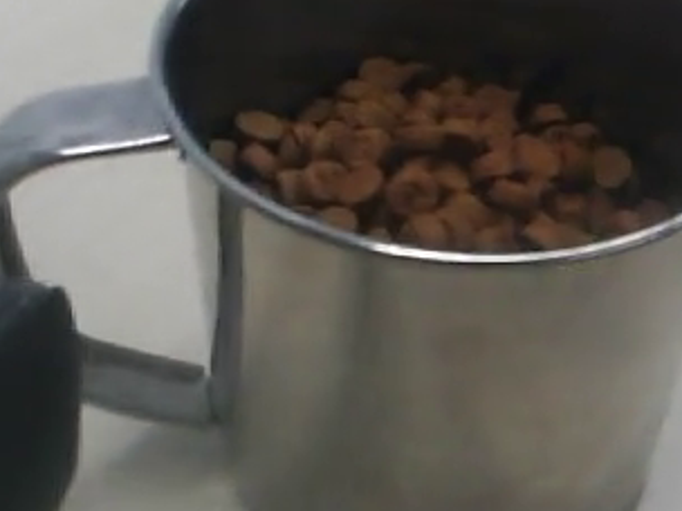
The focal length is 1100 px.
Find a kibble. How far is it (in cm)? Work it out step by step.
Position in the image: (416, 153)
Edges: (234, 120), (655, 199)
Apparent size = √((655 - 234)² + (199 - 120)²) = 428 px
Actual size ≈ 6.6 cm
Distance = focal length · actual size / apparent size = 1100 · 6.6 / 428 = 17.0 cm
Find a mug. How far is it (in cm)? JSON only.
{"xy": [440, 420], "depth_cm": 13.9}
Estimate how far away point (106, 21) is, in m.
0.271
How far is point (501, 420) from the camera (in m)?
0.140
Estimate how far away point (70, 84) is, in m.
0.251
